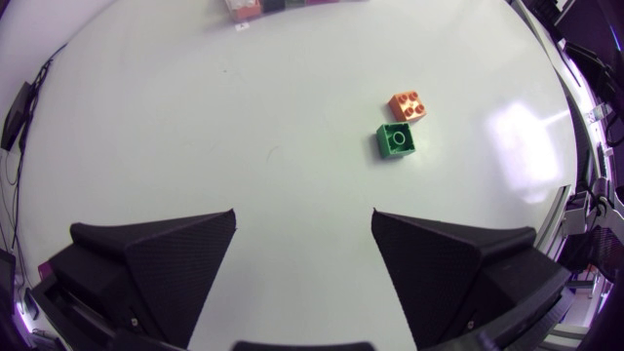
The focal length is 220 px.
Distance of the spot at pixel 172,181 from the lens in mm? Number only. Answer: 206
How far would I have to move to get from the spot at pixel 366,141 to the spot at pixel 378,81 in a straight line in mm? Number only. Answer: 82
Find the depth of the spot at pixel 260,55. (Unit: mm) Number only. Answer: 246
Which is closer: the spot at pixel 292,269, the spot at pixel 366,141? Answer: spot at pixel 292,269
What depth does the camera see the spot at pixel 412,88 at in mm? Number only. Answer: 245
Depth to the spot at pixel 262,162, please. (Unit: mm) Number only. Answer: 215
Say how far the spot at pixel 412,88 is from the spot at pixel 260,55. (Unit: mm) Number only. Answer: 194
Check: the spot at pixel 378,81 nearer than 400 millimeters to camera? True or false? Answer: True.
